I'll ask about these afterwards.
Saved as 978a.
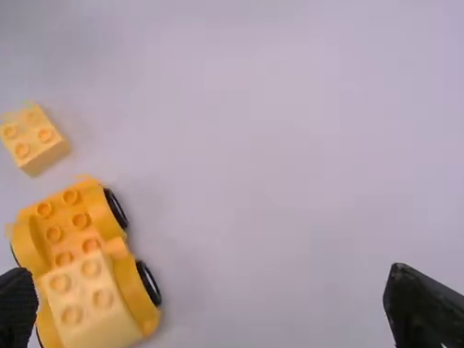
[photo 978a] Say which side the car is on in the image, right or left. left
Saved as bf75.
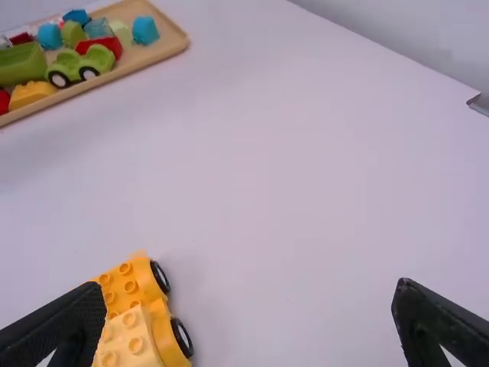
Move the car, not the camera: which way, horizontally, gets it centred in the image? right
